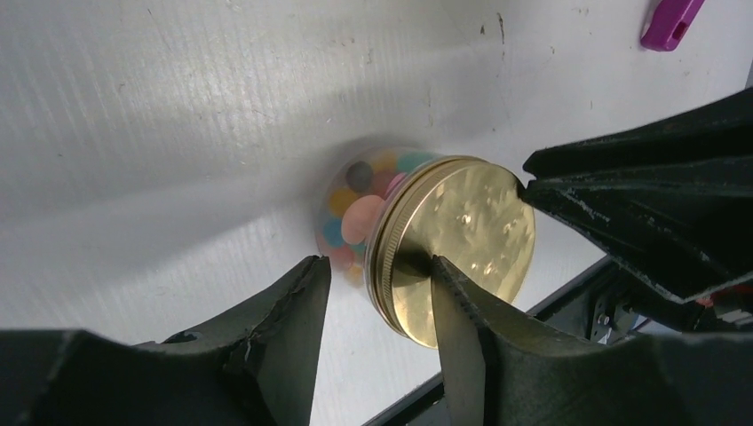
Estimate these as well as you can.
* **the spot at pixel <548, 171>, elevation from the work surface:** 3 inches
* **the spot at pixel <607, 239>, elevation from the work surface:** 4 inches
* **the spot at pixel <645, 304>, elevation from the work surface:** 1 inch
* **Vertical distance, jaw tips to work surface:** 2 inches
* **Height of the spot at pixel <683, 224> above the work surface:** 5 inches
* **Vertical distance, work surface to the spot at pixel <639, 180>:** 4 inches
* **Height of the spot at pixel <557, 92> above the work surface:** 0 inches
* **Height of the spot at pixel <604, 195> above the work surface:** 4 inches
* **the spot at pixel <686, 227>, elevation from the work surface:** 5 inches
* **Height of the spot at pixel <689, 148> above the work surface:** 4 inches
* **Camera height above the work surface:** 6 inches
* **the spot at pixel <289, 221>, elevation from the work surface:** 0 inches
